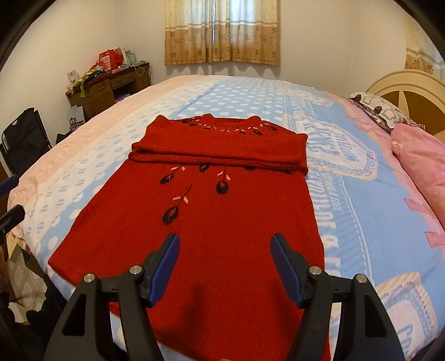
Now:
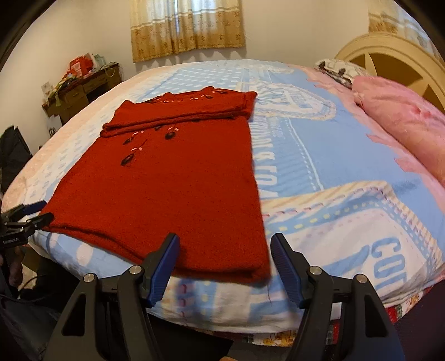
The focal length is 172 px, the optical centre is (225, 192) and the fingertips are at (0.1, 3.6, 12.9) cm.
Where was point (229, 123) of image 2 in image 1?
[286, 180]
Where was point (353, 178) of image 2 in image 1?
[396, 269]
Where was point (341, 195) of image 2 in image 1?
[385, 294]
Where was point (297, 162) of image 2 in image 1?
[356, 251]
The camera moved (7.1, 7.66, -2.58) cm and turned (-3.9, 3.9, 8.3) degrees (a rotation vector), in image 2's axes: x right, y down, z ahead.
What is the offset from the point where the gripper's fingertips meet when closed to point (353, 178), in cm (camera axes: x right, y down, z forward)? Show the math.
In image 1: (396, 269)
Lens distortion: too large to triangulate
Estimated depth ≈ 17.5 cm
Right of the camera ≈ 16.4 cm
Down from the camera ≈ -1.7 cm
Offset = (right, down, depth) − fingertips = (16.4, -1.7, 17.5) − (0.1, 3.6, 12.9) = (16.3, -5.3, 4.6) cm
Is that point where the fingertips would close? no
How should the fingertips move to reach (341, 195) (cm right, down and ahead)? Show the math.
In image 1: (385, 294)
Lens distortion: too large to triangulate
Estimated depth ≈ 14.6 cm
Right of the camera ≈ 11.7 cm
Down from the camera ≈ 0.4 cm
Offset = (right, down, depth) − fingertips = (11.7, 0.4, 14.6) − (0.1, 3.6, 12.9) = (11.6, -3.2, 1.7) cm
Is that point where the fingertips would close? no
